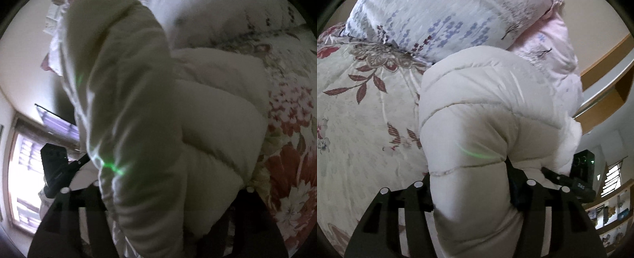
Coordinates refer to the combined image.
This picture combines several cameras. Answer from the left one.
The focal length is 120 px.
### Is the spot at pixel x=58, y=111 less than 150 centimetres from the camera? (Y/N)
Y.

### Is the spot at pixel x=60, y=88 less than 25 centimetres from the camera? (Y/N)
N.

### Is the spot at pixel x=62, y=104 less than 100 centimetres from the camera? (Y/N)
Y.

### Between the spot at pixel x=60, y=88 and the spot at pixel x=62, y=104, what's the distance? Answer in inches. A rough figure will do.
Around 5 inches.

